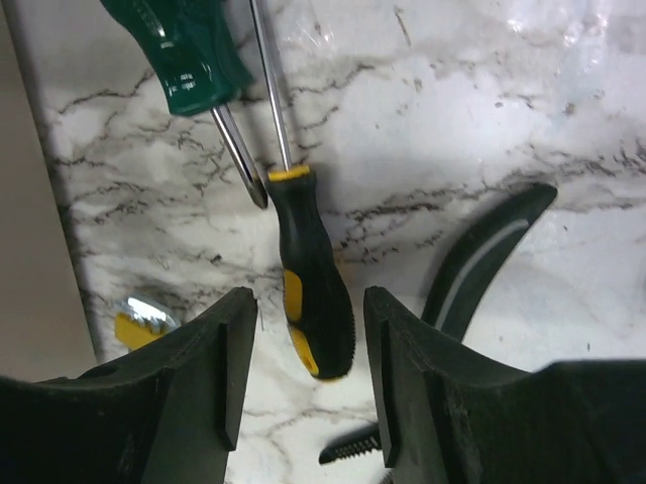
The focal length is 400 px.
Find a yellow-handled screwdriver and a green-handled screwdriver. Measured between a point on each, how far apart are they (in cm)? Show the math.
Yellow-handled screwdriver: pixel (317, 297), depth ≈ 13.8 cm
Green-handled screwdriver: pixel (183, 35), depth ≈ 10.8 cm
Gap across the image ≈ 8.5 cm
Depth gap = 13.8 − 10.8 = 3.0 cm
Straight-line distance = √(gap across the image² + depth gap²) = √(8.5² + 3.0²) = 9.0 cm
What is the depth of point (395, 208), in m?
0.143
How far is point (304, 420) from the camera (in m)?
0.200
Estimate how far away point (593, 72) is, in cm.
11.3
